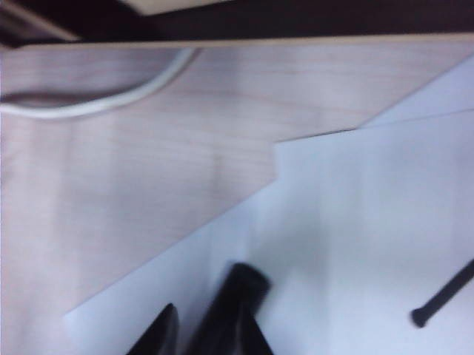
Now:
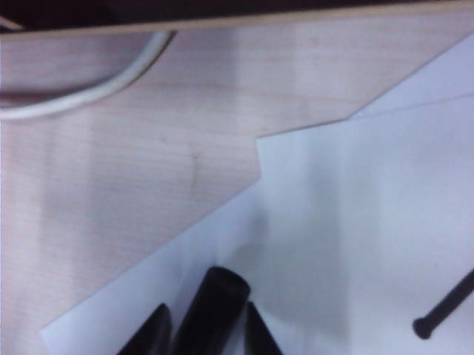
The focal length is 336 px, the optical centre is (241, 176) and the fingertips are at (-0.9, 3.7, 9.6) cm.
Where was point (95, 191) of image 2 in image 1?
[119, 187]
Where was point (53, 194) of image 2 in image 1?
[78, 190]
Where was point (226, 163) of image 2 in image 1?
[246, 165]
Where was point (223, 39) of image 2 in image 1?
[245, 55]
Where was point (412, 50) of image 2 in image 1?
[418, 68]
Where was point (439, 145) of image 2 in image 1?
[442, 154]
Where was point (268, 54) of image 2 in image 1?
[286, 69]
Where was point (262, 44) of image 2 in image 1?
[280, 61]
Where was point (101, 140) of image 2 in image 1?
[127, 141]
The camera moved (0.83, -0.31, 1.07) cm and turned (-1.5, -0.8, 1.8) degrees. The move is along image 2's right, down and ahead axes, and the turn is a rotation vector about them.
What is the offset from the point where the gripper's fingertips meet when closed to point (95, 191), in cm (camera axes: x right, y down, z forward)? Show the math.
In image 1: (119, 187)
Lens distortion: small
Corrected for the turn = (119, 187) rotated by (1.5, 0.8, -1.8) degrees = (125, 182)
Shift in x = 125 - 95 = 30 px
Pixels from centre = 125 - 241 = -116 px
Depth = (focal length * move right - pixels from centre * move ahead) / shift = (336 * 0.83 - (-116) * 1.07) / 30 = (278.88 - (-124.12)) / 30 = 403 / 30 = 13.4 cm
Right of the camera = (x - centre x) * depth / focal length = (95 - 241) * 13.4 / 336 = -5.8 cm
Down from the camera = (y - centre y) * depth / focal length = (191 - 176) * 13.4 / 336 = 0.6 cm
Offset = (right, down, depth) - fingertips = (-5.8, 0.6, 13.4) - (-0.9, 3.7, 9.6) = (-4.9, -3.1, 3.8) cm
Between the fingers? no
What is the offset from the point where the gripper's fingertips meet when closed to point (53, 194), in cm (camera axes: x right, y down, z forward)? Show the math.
In image 1: (78, 190)
Lens distortion: small
Corrected for the turn = (78, 190) rotated by (1.5, 0.8, -1.8) degrees = (84, 186)
Shift in x = 84 - 53 = 31 px
Pixels from centre = 84 - 241 = -157 px
Depth = (focal length * move right - pixels from centre * move ahead) / shift = (336 * 0.83 - (-157) * 1.07) / 31 = (278.88 - (-167.99)) / 31 = 446.87 / 31 = 14.4 cm
Right of the camera = (x - centre x) * depth / focal length = (53 - 241) * 14.4 / 336 = -8.1 cm
Down from the camera = (y - centre y) * depth / focal length = (194 - 176) * 14.4 / 336 = 0.8 cm
Offset = (right, down, depth) - fingertips = (-8.1, 0.8, 14.4) - (-0.9, 3.7, 9.6) = (-7.2, -2.9, 4.8) cm
Between the fingers? no
